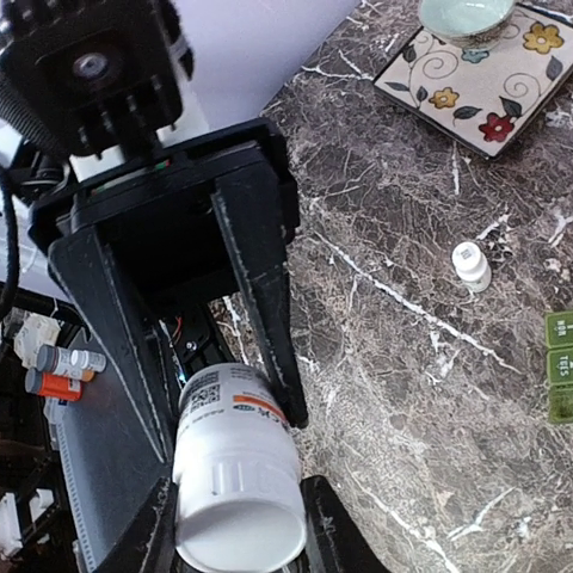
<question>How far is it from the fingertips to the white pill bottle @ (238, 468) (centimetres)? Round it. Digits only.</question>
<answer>2</answer>
